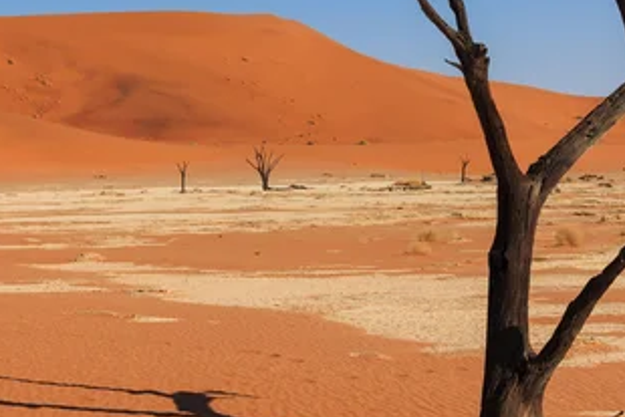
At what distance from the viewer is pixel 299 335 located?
16.5m

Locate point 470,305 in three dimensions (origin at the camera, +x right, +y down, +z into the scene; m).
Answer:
(2.51, 1.53, 19.58)

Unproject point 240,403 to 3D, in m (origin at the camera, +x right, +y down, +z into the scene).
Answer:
(-0.68, 1.85, 11.76)

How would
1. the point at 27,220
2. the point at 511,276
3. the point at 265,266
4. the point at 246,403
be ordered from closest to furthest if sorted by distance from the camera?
the point at 511,276 → the point at 246,403 → the point at 265,266 → the point at 27,220

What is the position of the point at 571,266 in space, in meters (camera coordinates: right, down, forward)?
(5.37, 1.21, 25.52)

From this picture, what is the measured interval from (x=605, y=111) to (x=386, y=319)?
949 centimetres

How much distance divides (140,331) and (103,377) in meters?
3.65

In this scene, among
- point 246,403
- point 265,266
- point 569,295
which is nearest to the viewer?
point 246,403

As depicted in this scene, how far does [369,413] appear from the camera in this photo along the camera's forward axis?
448 inches

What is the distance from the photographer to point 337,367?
1391cm

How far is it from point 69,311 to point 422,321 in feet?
17.3

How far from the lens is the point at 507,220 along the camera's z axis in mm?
9052

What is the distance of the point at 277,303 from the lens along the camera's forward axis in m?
20.4

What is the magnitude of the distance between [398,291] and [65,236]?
16736mm

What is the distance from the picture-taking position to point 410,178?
79.3m

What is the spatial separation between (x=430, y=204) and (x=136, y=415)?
39106 mm

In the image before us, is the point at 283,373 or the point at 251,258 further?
the point at 251,258

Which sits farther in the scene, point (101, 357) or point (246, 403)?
point (101, 357)

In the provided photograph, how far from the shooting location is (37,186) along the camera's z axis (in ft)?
232

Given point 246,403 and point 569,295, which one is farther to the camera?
point 569,295

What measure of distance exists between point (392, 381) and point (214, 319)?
5566 mm

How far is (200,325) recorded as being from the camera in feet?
57.2

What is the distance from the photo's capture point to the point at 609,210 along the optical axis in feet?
142
